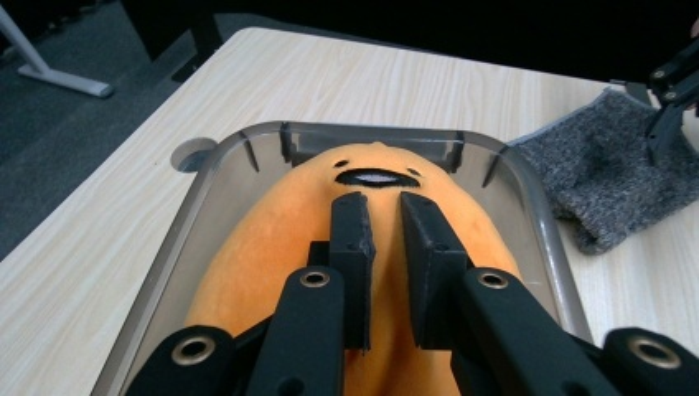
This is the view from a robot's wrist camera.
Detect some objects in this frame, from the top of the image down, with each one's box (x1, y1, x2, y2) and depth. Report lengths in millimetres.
- gray cloth: [509, 89, 699, 254]; 312 mm
- clear plastic bin: [94, 122, 592, 394]; 189 mm
- orange plush toy: [186, 144, 519, 396]; 115 mm

